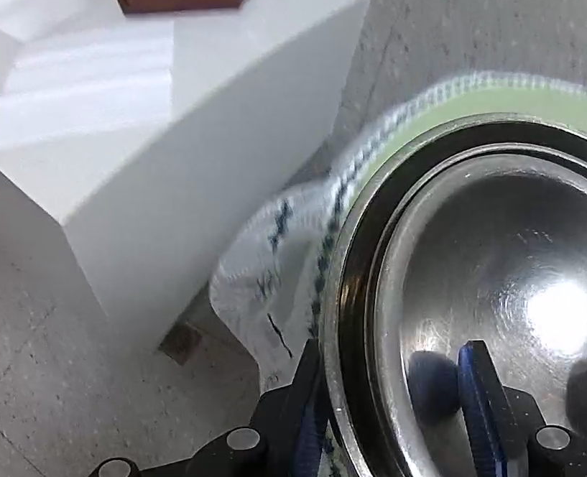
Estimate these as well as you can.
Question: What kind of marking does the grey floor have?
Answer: dark and light speckles

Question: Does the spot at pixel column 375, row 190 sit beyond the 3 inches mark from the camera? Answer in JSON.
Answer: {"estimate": true}

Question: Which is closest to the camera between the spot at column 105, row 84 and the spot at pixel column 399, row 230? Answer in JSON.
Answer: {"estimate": "spot at pixel column 399, row 230"}

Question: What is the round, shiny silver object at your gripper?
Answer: a metal bowl

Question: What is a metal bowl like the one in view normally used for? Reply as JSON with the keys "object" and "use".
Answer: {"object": "metal bowl", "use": "holding or mixing food"}

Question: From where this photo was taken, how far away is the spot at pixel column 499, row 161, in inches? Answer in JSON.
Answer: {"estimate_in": 5.4}

